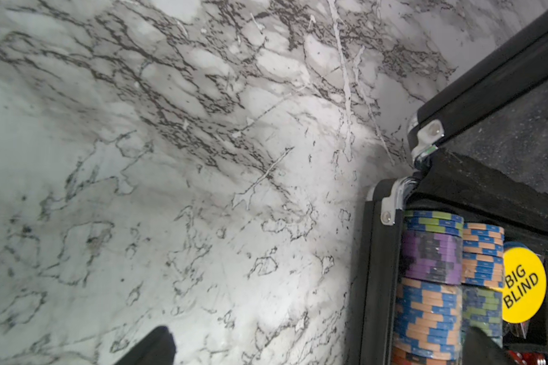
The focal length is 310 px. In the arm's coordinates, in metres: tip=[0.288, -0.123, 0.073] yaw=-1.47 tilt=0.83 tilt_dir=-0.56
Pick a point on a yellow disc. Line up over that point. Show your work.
Yellow disc: pixel (523, 266)
Spot straight below the gripper: (232, 292)
Error right in the picture: about 0.189 m
Error up in the picture: about -0.001 m
Picture right, in the arm's axes = (cos(yaw), sin(yaw)) = (cos(-1.47), sin(-1.47)) = (0.101, -0.995)
Picture up, in the arm's axes = (-sin(yaw), cos(yaw)) = (0.995, 0.101)
Move = error right * picture right + error up * picture up = 0.189 * (0.101, -0.995) + (-0.001) * (0.995, 0.101) = (0.018, -0.188) m
Goal = tip + move = (0.288, -0.123) + (0.018, -0.188) = (0.306, -0.311) m
Length of the move = sqrt(0.018^2 + (-0.188)^2) = 0.189 m
Already lined up (within 0.02 m)? 0.189 >= 0.02, so no
